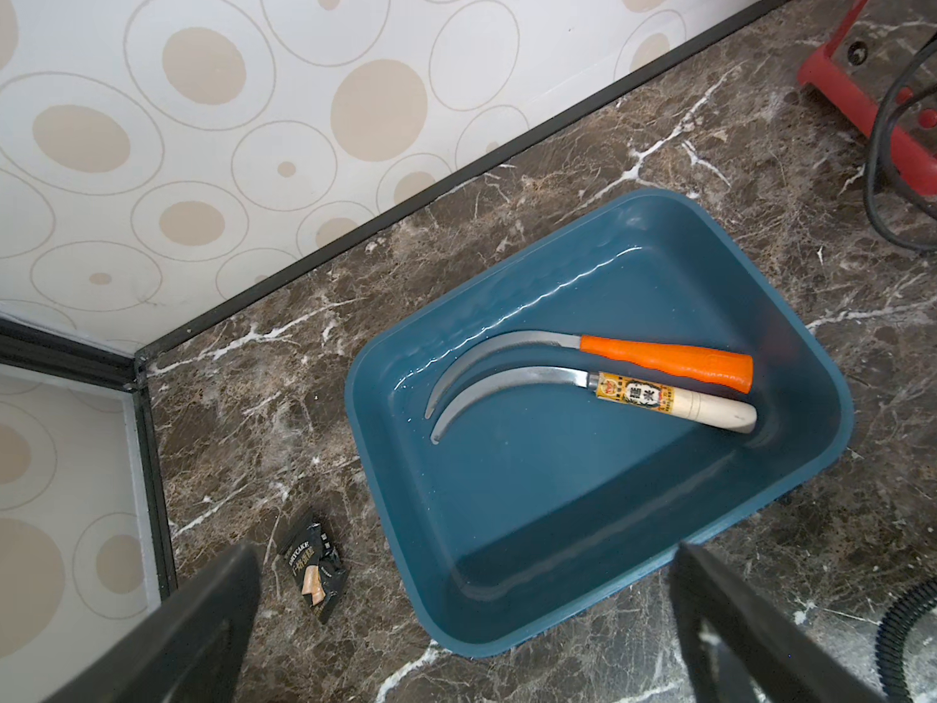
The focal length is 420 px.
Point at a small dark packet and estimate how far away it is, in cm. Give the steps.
Location: (311, 554)
Opposite edges: (292, 526), (337, 602)
Size in the image = sqrt((337 - 292)^2 + (602 - 526)^2) = 88 px
Real size: about 7.6 cm
Distance = focal length * real size / size in the image = 420 * 7.6 / 88 = 36.3 cm
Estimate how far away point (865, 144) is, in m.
0.43
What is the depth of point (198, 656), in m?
0.07
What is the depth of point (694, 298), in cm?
39.7
